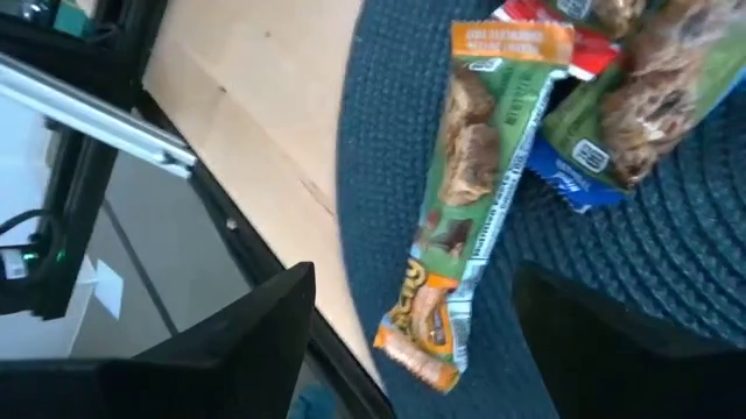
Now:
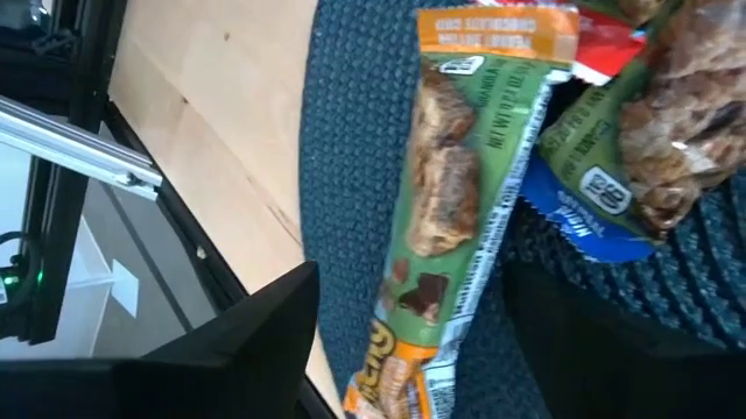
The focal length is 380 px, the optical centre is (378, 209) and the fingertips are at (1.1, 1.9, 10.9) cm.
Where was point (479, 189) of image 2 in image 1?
[498, 155]
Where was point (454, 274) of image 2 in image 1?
[475, 220]
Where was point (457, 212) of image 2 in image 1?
[480, 172]
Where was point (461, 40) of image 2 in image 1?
[485, 46]
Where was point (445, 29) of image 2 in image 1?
[473, 38]
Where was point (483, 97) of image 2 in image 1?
[502, 87]
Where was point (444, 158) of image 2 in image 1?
[471, 133]
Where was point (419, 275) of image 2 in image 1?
[449, 220]
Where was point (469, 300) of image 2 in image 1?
[485, 246]
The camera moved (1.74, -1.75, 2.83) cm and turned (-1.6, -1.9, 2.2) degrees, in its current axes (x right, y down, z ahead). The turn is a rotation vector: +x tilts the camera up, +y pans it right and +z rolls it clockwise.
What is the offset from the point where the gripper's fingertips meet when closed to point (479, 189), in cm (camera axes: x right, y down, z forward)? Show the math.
In image 1: (498, 155)
Lens distortion: small
With the camera's turn undone = (498, 155) rotated by (1.6, 1.9, -2.2) degrees = (510, 139)
Shift in y = 139 - 189 = -50 px
Pixels from centre = 139 - 209 = -70 px
Depth = (focal length · move down - pixels from centre · move ahead) / shift = (380 · (-1.75) - (-70) · 2.83) / (-50) = (-665 - (-198.1)) / (-50) = -466.9 / (-50) = 9.3 cm
Right of the camera = (x - centre x) · depth / focal length = (479 - 378) · 9.3 / 380 = 2.5 cm
Down from the camera = (y - centre y) · depth / focal length = (189 - 209) · 9.3 / 380 = -0.5 cm
Offset = (right, down, depth) - fingertips = (2.5, -0.5, 9.3) - (1.1, 1.9, 10.9) = (1.4, -2.4, -1.6) cm
Between the fingers? no
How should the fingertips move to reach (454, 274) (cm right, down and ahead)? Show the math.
In image 1: (475, 220)
Lens distortion: small
With the camera's turn undone = (475, 220) rotated by (1.6, 1.9, -2.2) degrees = (489, 205)
Shift in y = 205 - 274 = -69 px
Pixels from centre = 205 - 209 = -4 px
Depth = (focal length · move down - pixels from centre · move ahead) / shift = (380 · (-1.75) - (-4) · 2.83) / (-69) = (-665 - (-11.32)) / (-69) = -653.68 / (-69) = 9.5 cm
Right of the camera = (x - centre x) · depth / focal length = (454 - 378) · 9.5 / 380 = 1.9 cm
Down from the camera = (y - centre y) · depth / focal length = (274 - 209) · 9.5 / 380 = 1.6 cm
Offset = (right, down, depth) - fingertips = (1.9, 1.6, 9.5) - (1.1, 1.9, 10.9) = (0.8, -0.3, -1.4) cm
Between the fingers? yes
